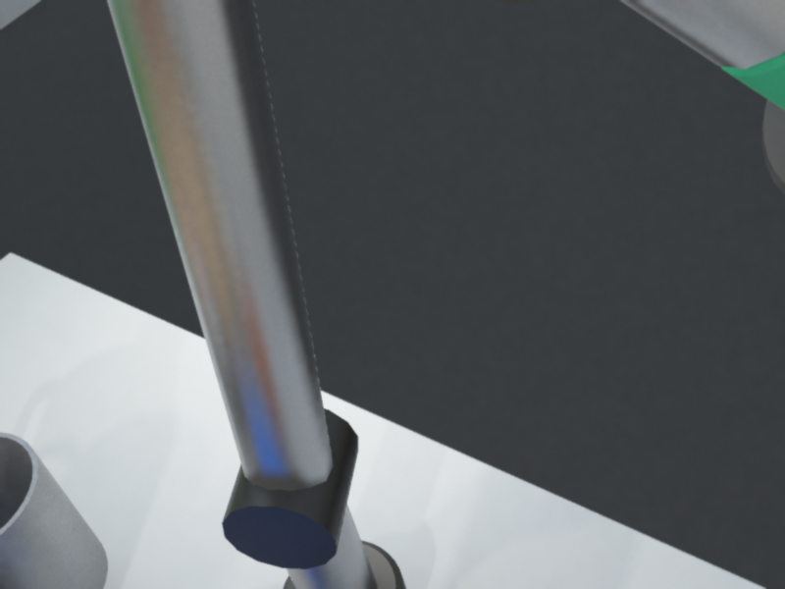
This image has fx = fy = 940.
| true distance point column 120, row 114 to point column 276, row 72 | 0.43 m |
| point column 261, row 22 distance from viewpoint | 2.75 m |
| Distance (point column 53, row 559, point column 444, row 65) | 2.01 m |
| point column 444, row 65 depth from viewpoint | 2.38 m |
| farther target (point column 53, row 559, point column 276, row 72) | point column 276, row 72 |
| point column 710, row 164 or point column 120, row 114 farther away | point column 120, row 114 |
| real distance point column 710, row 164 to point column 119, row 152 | 1.42 m |
